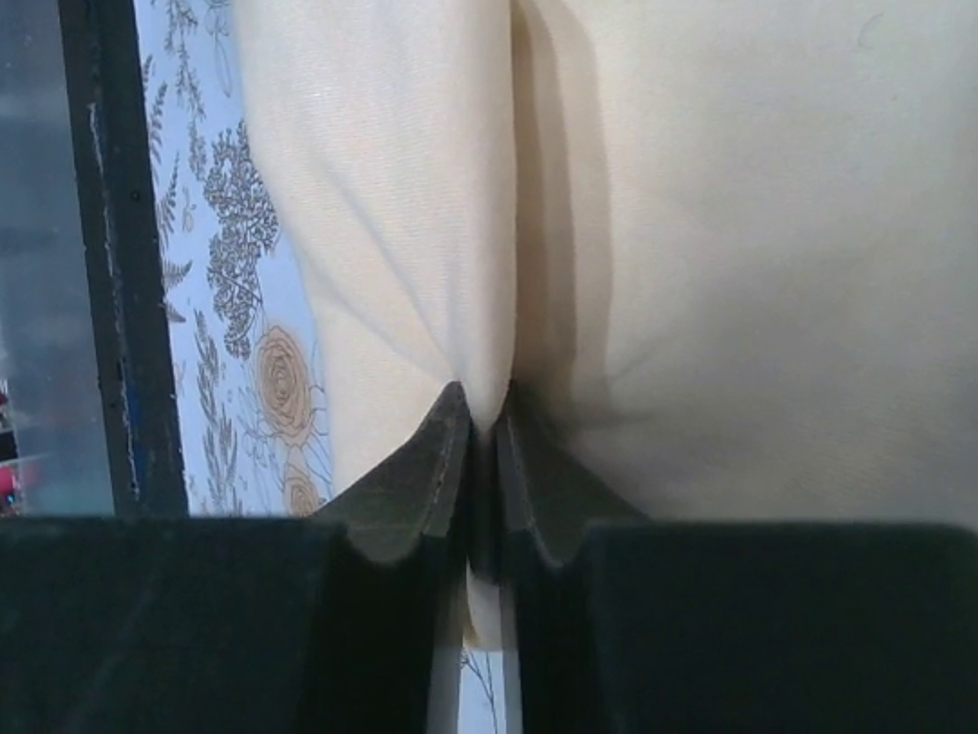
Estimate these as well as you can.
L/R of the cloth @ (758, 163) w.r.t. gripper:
right
